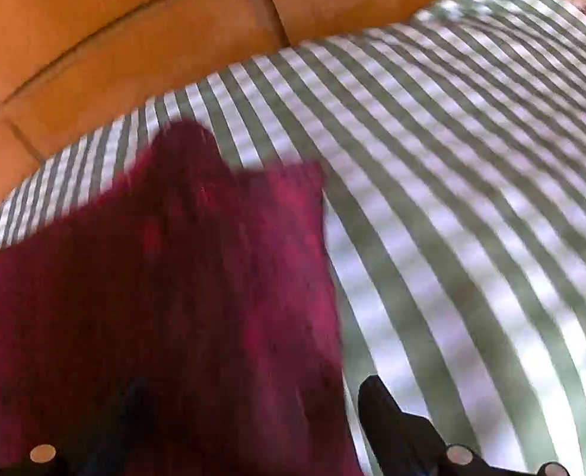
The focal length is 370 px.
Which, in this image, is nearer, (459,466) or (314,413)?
(459,466)

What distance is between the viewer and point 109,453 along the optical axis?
0.07m

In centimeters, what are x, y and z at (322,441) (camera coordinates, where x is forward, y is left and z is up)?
(13.7, -1.5, -8.5)

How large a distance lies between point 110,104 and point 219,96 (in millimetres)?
191

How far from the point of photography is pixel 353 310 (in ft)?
0.58

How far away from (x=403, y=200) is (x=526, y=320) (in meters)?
0.10

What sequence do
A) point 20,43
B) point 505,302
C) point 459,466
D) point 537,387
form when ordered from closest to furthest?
point 459,466 < point 537,387 < point 505,302 < point 20,43

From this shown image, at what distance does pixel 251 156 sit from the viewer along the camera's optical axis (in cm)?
30.0

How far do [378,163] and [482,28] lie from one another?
286 mm

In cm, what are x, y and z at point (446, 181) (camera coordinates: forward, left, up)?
(22.3, -10.1, 3.9)

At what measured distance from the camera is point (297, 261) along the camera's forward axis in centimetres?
19.6

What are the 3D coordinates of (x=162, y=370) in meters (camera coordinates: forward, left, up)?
(0.168, 0.066, -0.067)

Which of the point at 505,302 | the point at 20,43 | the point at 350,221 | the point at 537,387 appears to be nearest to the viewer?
the point at 537,387

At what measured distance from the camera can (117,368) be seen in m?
0.17

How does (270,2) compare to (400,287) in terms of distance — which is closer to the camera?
(400,287)

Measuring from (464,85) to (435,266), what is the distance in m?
0.22

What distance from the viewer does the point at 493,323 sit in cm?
14.8

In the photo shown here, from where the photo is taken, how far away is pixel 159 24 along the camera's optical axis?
39.9 cm

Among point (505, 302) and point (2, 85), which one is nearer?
point (505, 302)

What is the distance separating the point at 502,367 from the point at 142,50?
0.51 m

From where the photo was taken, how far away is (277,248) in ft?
0.66

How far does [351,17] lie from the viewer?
453 millimetres

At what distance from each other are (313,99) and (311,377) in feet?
0.87
